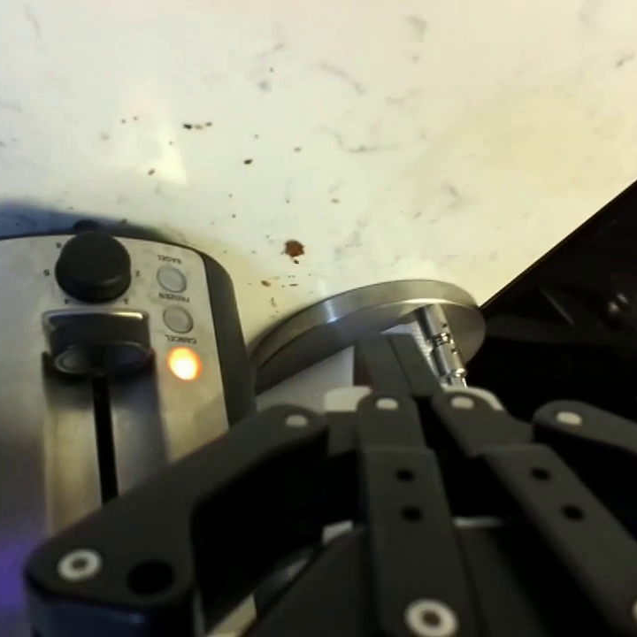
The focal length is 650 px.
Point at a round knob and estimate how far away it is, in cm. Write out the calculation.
Location: (91, 268)
Edges: (55, 267), (130, 267)
Apparent span = 130 − 55 = 75 px
Physical span ≈ 2.8 cm
Depth = focal length × physical span ÷ apparent span = 650 × 2.8 ÷ 75 = 24.3 cm
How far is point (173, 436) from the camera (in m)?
0.24
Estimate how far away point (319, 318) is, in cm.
39.7
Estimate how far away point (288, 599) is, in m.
0.08
